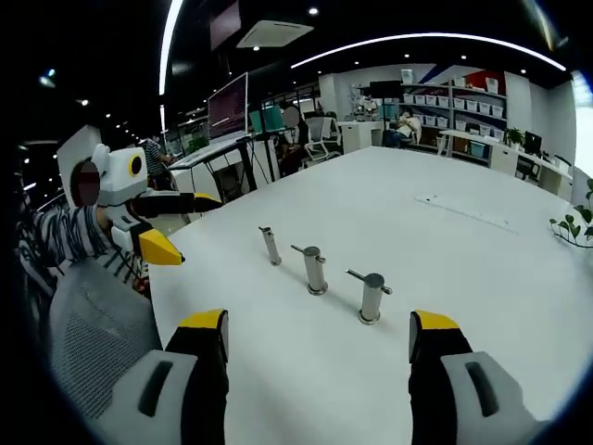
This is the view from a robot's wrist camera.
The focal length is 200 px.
Next: point x=333, y=162 or point x=372, y=385, which is closer to the camera? -> Point x=372, y=385.
how far between point x=410, y=72 and point x=283, y=323
(Unit: cm) -> 572 centimeters.
distance camera point x=373, y=362
(Unit: cm) -> 15 centimeters.
Tell me how far into the scene point x=410, y=72 sits, measured from the camera. (Unit: cm) -> 330 centimeters.
Depth to point x=167, y=296, please. (Unit: cm) -> 26 centimeters.
Give me the direct distance from point x=333, y=162 to point x=372, y=385. (Unit: cm) -> 78 centimeters.
